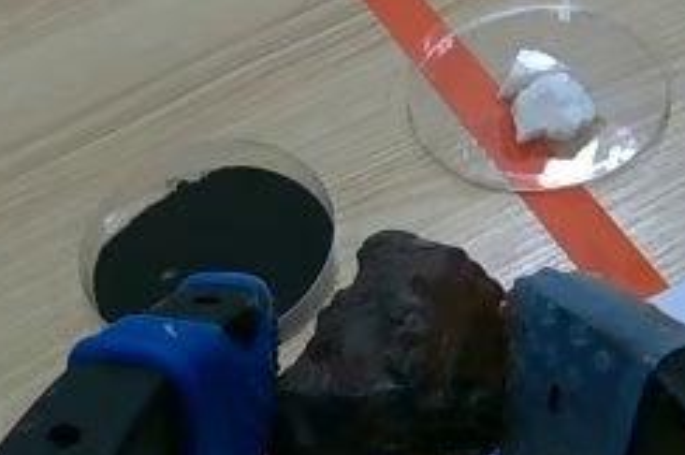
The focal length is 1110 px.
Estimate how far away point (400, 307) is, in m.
0.148
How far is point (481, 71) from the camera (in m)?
0.412
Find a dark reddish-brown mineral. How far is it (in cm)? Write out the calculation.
Location: (388, 394)
Edge pixels: (301, 355), (506, 386)
Size in pixels = sqrt((506 - 301)^2 + (386 - 355)^2) = 207 px
Real size ≈ 2.8 cm
Depth = focal length * real size / size in pixels = 1110 * 2.8 / 207 = 15.0 cm
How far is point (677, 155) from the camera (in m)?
0.375
